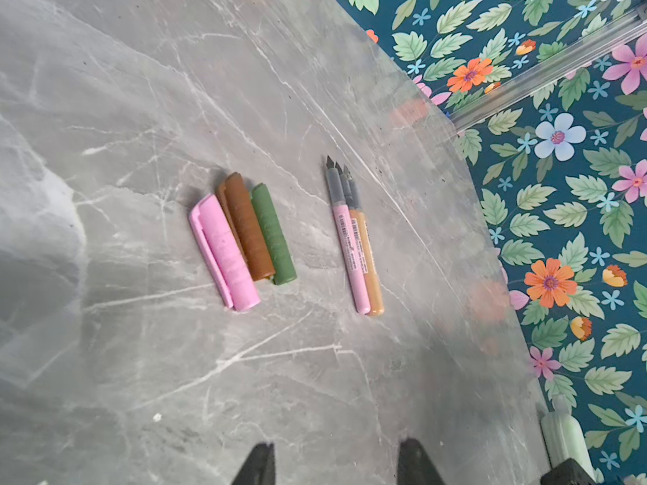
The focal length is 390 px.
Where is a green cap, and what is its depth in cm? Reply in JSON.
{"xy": [260, 196], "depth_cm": 22.8}
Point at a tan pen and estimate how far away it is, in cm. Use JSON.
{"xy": [348, 186], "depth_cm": 32.3}
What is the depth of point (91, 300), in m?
0.148
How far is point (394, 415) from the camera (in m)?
0.287
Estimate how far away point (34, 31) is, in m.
0.164
